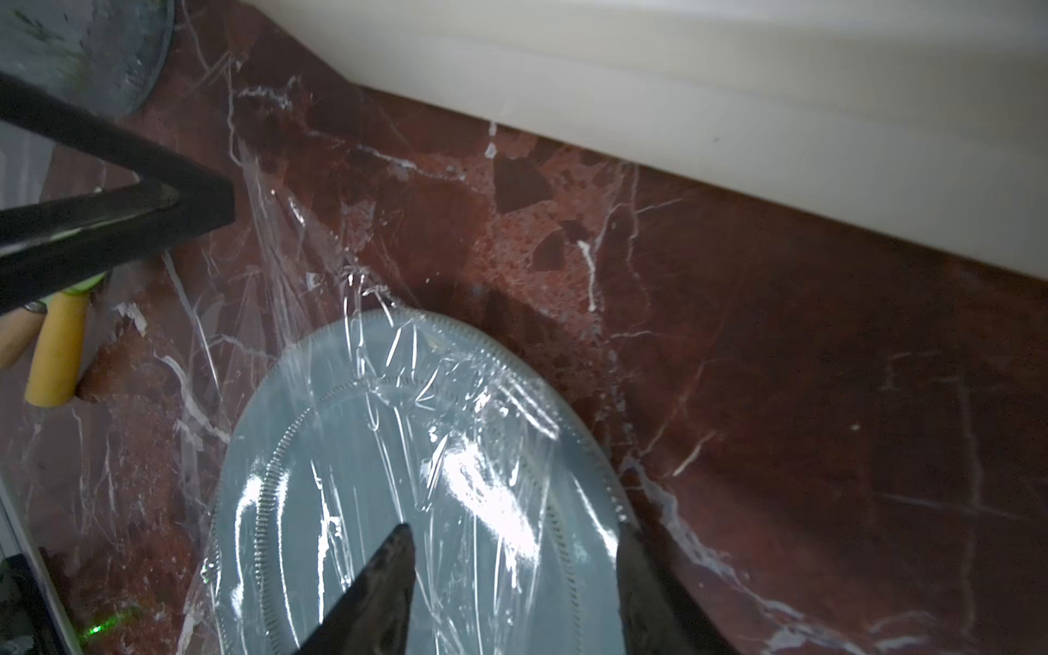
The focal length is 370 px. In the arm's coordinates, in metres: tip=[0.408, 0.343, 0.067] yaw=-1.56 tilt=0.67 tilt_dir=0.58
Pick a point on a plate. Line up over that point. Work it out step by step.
Plate: at (398, 424)
Spot straight below the gripper: (556, 492)
Error right in the image ≈ -0.072 m
Error up in the image ≈ 0.017 m
Image right, in the arm's axes = (cos(yaw), sin(yaw)) = (cos(-1.56), sin(-1.56)) = (0.011, -1.000)
Image up, in the arm's axes = (-sin(yaw), cos(yaw)) = (1.000, 0.011)
Move = error right * image right + error up * image up = -0.072 * (0.011, -1.000) + 0.017 * (1.000, 0.011) = (0.016, 0.072) m
Goal = tip + move = (0.408, 0.343) + (0.016, 0.072) = (0.424, 0.415) m
Distance to move = sqrt(0.016^2 + 0.072^2) = 0.074 m
Already lined up (within 0.02 m)? 0.074 >= 0.02, so no
